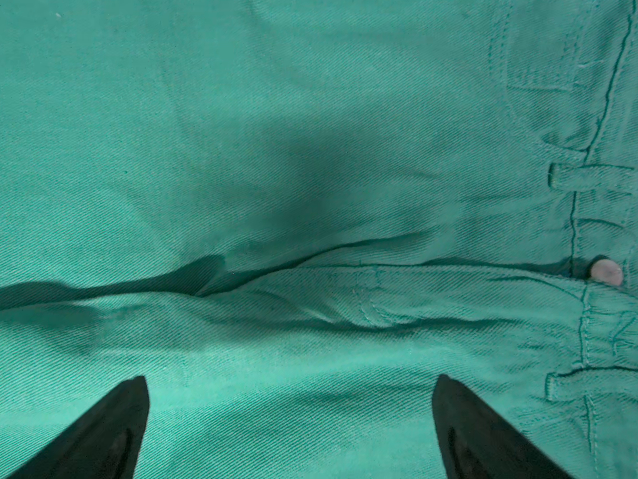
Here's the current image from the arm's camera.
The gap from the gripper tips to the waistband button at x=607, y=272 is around 0.204m.
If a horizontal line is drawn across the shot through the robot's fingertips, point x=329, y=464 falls below it.
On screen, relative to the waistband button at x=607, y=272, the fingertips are lower.
